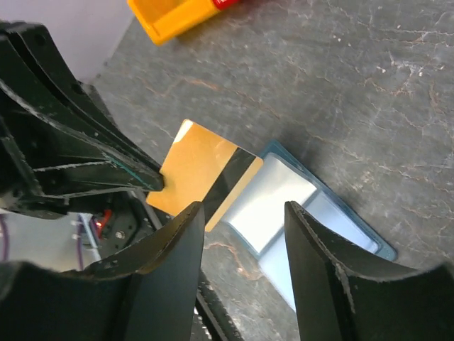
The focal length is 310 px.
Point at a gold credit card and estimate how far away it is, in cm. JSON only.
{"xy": [209, 168], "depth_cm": 19.4}
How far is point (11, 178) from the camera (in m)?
0.196
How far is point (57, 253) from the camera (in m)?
0.562
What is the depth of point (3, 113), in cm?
16.9
